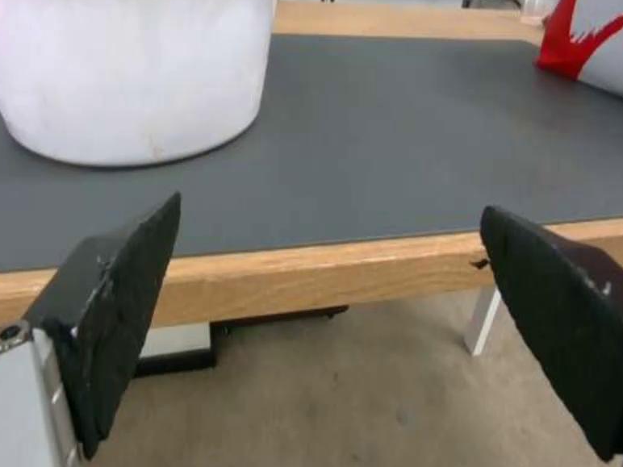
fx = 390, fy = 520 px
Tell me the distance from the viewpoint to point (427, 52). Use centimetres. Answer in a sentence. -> Seen from the camera, point (427, 52) lies at a depth of 53.1 cm.
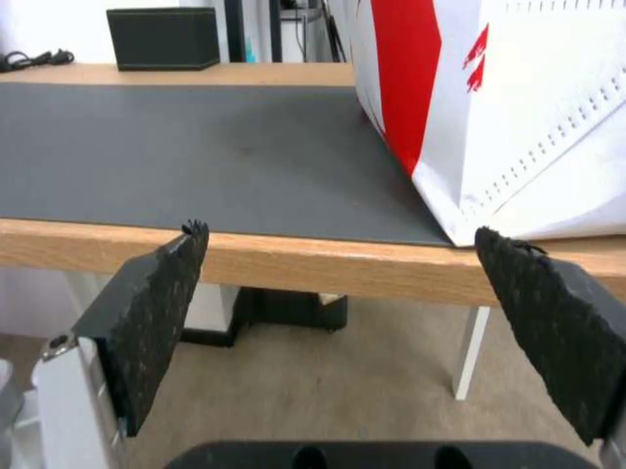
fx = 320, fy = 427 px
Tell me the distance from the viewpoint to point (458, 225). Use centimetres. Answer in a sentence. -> Seen from the camera, point (458, 225) lies at a depth of 20.7 cm.
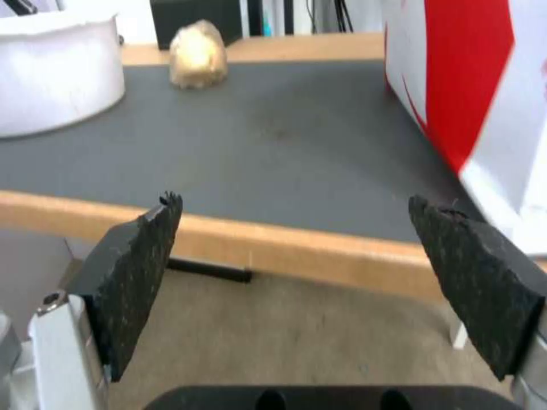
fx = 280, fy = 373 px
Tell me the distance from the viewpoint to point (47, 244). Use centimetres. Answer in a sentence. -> Seen from the camera, point (47, 244) lies at a depth of 125.5 cm.
